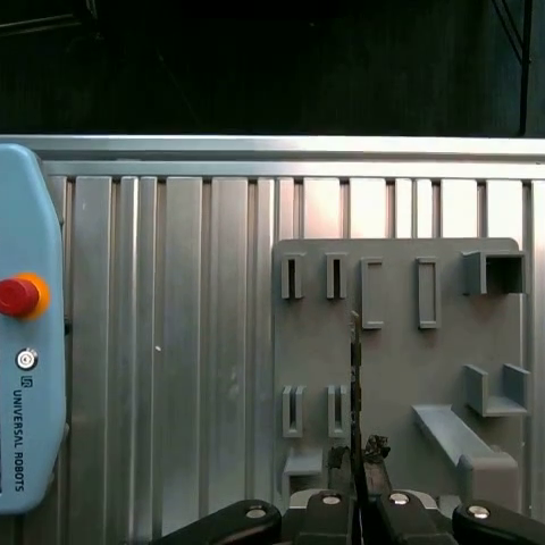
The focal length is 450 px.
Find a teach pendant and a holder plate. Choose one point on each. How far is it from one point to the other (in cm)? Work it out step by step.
Teach pendant: pixel (3, 363), depth ≈ 35.0 cm
Holder plate: pixel (401, 342), depth ≈ 37.8 cm
Gap in the image plane ≈ 31.6 cm
Depth gap = 37.8 − 35.0 = 2.8 cm
Distance = √(gap in the image plane² + depth gap²) = √(31.6² + 2.8²) = 31.7 cm
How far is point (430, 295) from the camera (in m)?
0.371
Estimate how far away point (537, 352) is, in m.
0.384
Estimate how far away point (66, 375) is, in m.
0.385
